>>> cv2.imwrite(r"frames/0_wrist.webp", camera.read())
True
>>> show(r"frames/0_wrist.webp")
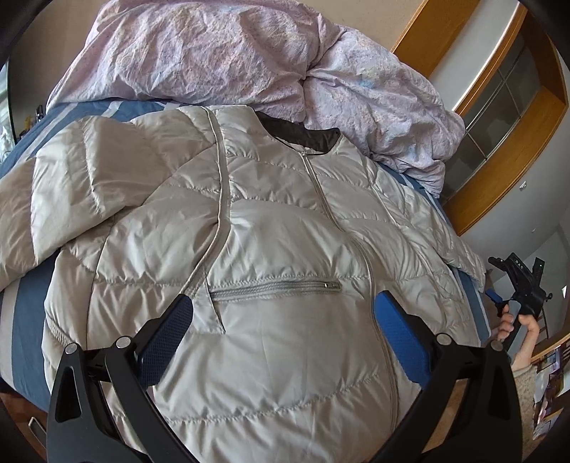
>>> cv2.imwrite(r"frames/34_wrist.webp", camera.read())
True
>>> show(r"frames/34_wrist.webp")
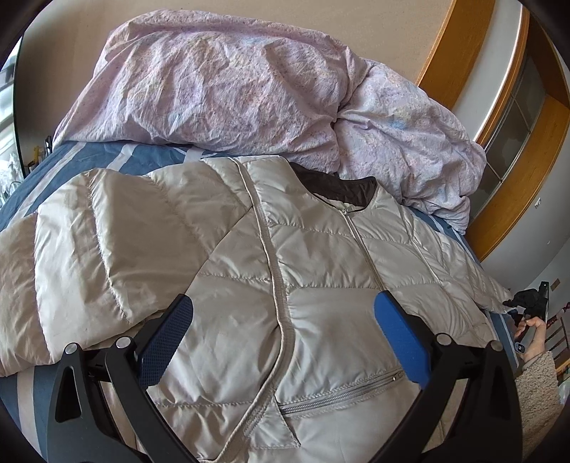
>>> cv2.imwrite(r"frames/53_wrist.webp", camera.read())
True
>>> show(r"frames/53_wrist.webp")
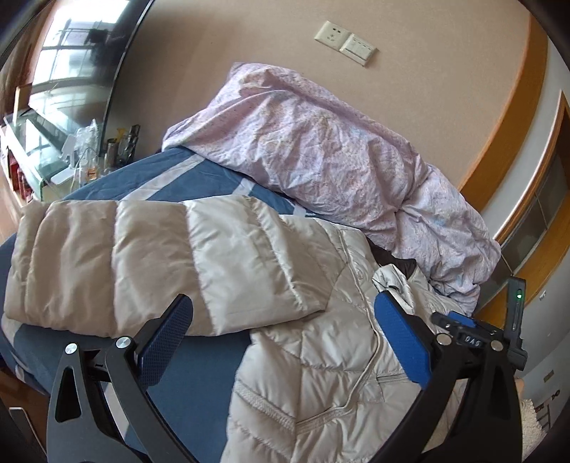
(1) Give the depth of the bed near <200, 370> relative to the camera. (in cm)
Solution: 14.1 cm
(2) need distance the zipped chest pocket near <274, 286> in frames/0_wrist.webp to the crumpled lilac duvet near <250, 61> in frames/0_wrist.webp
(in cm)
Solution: 39.5 cm
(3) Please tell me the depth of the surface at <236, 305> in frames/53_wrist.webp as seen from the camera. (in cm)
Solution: 19.4 cm
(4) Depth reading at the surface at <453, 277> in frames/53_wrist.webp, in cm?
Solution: 57.3 cm
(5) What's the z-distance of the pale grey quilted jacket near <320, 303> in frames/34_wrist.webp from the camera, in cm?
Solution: 17.9 cm
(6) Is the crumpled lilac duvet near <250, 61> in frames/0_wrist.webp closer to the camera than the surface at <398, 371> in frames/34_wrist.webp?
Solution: no
